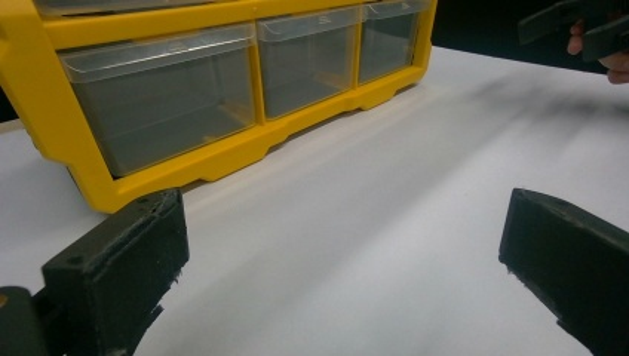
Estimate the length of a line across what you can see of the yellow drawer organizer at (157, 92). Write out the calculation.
Physical size ≈ 29.8 cm
Edge pixels: (14, 106), (374, 106)
Size in the image = 374 - 14 = 360 px
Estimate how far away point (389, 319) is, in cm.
16.2
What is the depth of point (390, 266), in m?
0.188
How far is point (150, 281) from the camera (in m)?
0.075
